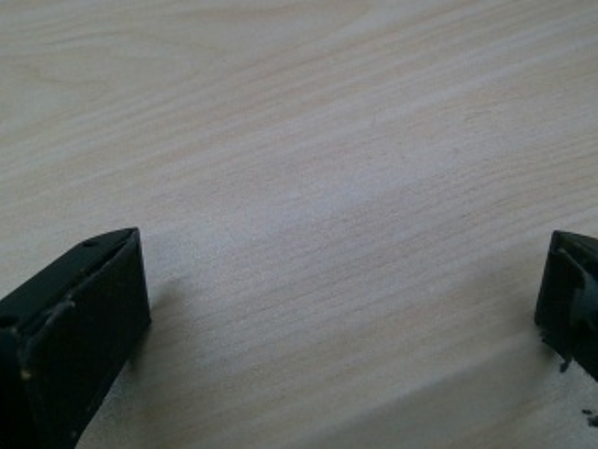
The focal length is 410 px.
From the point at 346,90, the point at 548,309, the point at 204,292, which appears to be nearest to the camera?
the point at 548,309

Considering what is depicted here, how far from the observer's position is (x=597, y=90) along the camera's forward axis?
4.95 inches

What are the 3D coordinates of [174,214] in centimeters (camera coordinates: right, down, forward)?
(-3.4, -0.3, 11.1)

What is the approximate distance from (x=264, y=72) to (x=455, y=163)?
0.067m

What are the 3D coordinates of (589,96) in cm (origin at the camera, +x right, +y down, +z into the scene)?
(9.1, -4.0, 12.5)

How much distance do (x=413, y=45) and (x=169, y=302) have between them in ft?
0.369

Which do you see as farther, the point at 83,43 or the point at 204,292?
the point at 83,43

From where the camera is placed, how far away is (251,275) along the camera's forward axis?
10.3 centimetres

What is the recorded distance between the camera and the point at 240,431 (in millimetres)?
88

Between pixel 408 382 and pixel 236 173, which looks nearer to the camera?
pixel 408 382

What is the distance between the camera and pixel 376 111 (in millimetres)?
124

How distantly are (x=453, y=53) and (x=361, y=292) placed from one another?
0.089 m

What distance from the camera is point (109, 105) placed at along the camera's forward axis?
129 mm

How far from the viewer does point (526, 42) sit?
136 mm

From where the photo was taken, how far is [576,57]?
5.22 inches

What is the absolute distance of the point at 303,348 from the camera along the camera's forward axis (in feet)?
0.309

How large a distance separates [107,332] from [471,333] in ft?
0.256

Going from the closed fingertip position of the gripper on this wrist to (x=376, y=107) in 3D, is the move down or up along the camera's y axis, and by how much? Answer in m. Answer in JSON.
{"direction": "up", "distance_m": 0.044}

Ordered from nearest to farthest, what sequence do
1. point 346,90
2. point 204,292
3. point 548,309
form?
point 548,309
point 204,292
point 346,90

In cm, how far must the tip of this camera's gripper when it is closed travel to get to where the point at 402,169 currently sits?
3.0

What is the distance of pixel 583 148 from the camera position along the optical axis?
11.6 cm

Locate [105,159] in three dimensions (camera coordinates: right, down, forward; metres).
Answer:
(-0.057, -0.019, 0.120)

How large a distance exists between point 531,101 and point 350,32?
6.3cm

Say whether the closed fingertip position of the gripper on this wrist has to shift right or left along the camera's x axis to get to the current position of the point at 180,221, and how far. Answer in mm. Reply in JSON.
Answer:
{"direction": "left", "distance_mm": 43}

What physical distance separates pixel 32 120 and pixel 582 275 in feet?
0.495

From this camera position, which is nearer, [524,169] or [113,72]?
[524,169]

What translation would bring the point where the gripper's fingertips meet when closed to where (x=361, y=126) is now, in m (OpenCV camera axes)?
(0.008, -0.037, 0.009)
